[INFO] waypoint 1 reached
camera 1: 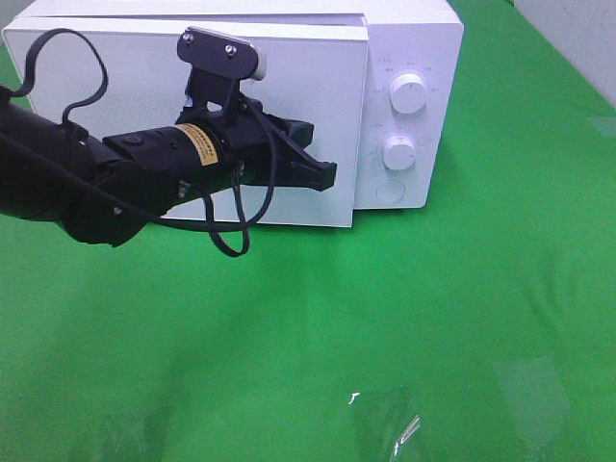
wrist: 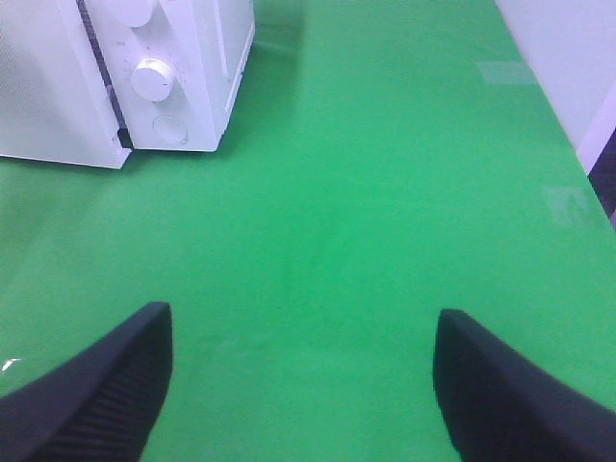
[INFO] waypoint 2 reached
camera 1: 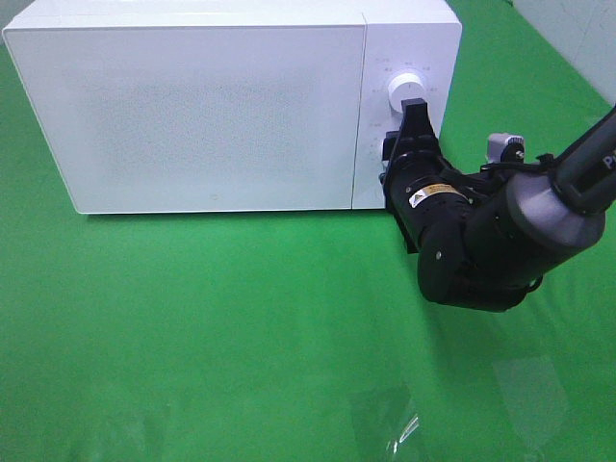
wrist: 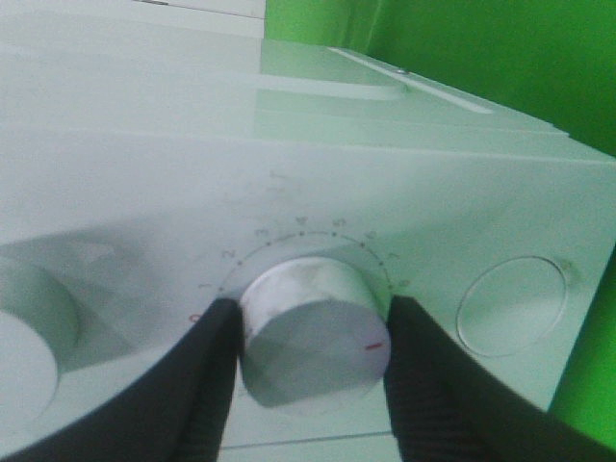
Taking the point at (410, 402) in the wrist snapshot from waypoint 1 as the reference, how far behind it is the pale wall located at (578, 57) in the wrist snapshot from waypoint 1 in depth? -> 19.3 cm farther.
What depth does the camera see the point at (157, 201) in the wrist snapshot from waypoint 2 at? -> Depth: 10.5 cm.
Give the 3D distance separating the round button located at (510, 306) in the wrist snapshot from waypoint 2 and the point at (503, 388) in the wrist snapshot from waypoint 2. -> Estimated: 5.7 cm.
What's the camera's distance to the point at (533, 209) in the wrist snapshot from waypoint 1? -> The camera is 48.5 cm from the point at (533, 209) in the wrist snapshot from waypoint 1.
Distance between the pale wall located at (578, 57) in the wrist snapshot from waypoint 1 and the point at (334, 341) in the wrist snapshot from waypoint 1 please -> That's roughly 42.7 cm.
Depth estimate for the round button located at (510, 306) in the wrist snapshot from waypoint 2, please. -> The camera is 13.7 cm from the round button located at (510, 306) in the wrist snapshot from waypoint 2.
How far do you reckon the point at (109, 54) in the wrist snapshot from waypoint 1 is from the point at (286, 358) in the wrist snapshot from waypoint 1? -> ~31.1 cm
